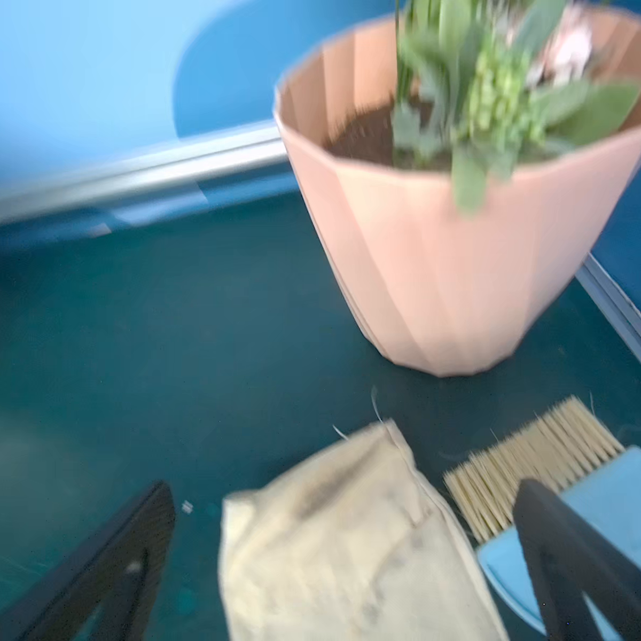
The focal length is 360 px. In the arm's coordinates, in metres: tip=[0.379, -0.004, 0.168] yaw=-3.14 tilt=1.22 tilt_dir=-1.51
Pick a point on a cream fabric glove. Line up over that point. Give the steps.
Cream fabric glove: pixel (351, 544)
Where the gripper would land: (377, 592)
Gap right in the picture: about -0.015 m
Gap up in the picture: about 0.022 m
Picture right, in the arm's axes = (cos(yaw), sin(yaw)) = (cos(-3.14), sin(-3.14)) = (-1.000, -0.002)
Picture up, in the arm's axes = (-sin(yaw), cos(yaw)) = (0.002, -1.000)
Move = gap right * picture right + gap up * picture up = -0.015 * (-1.000, -0.002) + 0.022 * (0.002, -1.000) = (0.015, -0.022) m
Target = tip + move = (0.379, -0.004) + (0.015, -0.022) = (0.394, -0.026) m
Length of the move = sqrt(0.015^2 + (-0.022)^2) = 0.027 m
Lined up before moving (within 0.02 m)? 0.027 >= 0.02, so no
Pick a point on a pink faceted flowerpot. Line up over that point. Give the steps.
Pink faceted flowerpot: pixel (462, 238)
Where the gripper would land: (377, 592)
Gap right in the picture: about 0.054 m
Gap up in the picture: about 0.103 m
Picture right, in the arm's axes = (cos(yaw), sin(yaw)) = (cos(-3.14), sin(-3.14)) = (-1.000, -0.002)
Picture up, in the arm's axes = (-sin(yaw), cos(yaw)) = (0.002, -1.000)
Move = gap right * picture right + gap up * picture up = 0.054 * (-1.000, -0.002) + 0.103 * (0.002, -1.000) = (-0.054, -0.103) m
Target = tip + move = (0.379, -0.004) + (-0.054, -0.103) = (0.325, -0.107) m
Length of the move = sqrt((-0.054)^2 + (-0.103)^2) = 0.116 m
Lined up before moving (within 0.02 m)? 0.116 >= 0.02, so no
